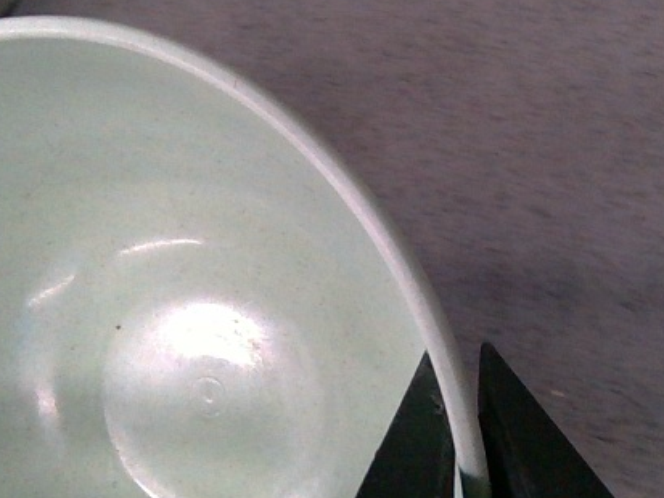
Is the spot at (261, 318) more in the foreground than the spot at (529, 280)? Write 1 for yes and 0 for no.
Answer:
1
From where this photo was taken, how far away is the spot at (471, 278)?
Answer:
About 246 millimeters
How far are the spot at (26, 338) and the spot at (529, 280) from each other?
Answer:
About 168 millimeters
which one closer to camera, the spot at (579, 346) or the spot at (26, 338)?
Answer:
The spot at (26, 338)
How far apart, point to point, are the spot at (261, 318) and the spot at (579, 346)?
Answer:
About 137 millimeters
